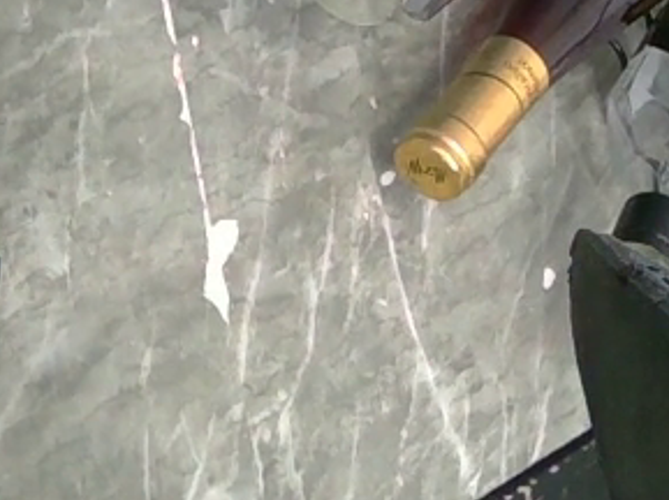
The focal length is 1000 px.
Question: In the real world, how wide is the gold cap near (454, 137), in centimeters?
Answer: I'd say 2.8 cm.

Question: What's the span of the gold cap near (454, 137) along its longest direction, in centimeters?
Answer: It's about 6.7 cm long.

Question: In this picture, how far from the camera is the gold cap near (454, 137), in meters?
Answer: The gold cap near (454, 137) sits about 0.341 m away.

